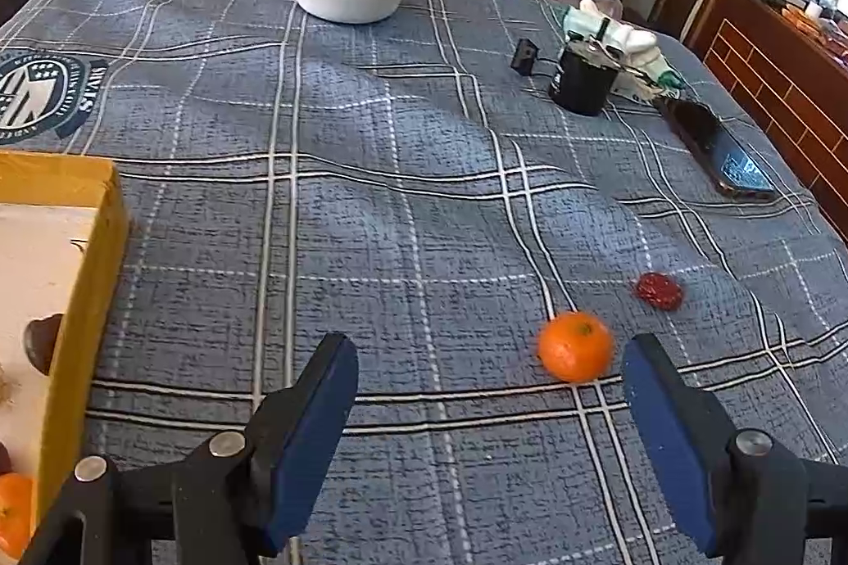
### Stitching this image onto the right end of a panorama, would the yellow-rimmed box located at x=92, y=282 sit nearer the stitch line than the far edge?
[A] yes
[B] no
[A]

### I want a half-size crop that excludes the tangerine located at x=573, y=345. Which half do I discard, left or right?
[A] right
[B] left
[A]

